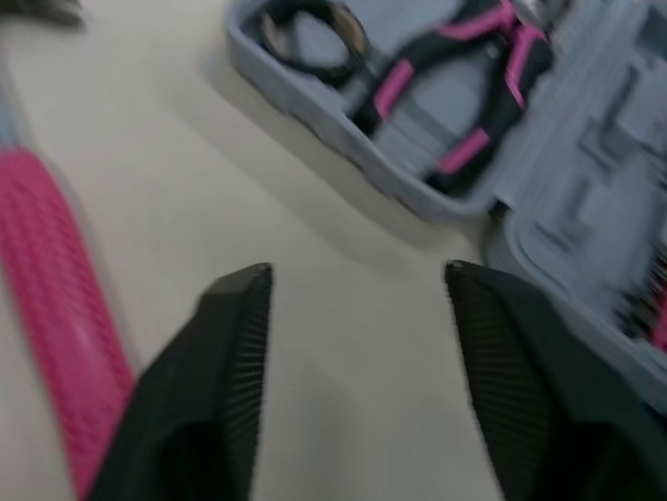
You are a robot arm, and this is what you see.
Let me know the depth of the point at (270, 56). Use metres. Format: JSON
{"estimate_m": 0.167}
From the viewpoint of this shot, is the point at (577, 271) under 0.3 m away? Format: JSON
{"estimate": true}
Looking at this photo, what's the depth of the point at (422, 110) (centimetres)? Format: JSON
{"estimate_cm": 18.0}
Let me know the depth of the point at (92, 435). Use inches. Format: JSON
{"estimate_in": 4.7}
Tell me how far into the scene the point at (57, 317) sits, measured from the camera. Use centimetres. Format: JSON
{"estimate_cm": 12.5}
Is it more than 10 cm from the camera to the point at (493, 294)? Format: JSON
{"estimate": false}
